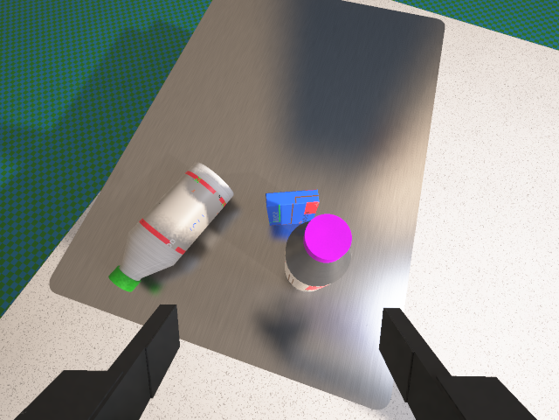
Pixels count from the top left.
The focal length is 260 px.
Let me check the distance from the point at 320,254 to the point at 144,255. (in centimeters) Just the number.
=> 20.4
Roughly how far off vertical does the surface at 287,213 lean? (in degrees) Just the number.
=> 0
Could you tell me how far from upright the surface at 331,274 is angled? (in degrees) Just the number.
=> 23
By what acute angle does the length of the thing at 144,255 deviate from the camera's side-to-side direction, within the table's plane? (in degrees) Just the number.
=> 53
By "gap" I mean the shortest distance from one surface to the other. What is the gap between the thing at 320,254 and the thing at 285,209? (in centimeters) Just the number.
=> 3.2
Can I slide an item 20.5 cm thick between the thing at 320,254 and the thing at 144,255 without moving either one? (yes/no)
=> no
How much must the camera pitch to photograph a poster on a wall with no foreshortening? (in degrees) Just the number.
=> 70
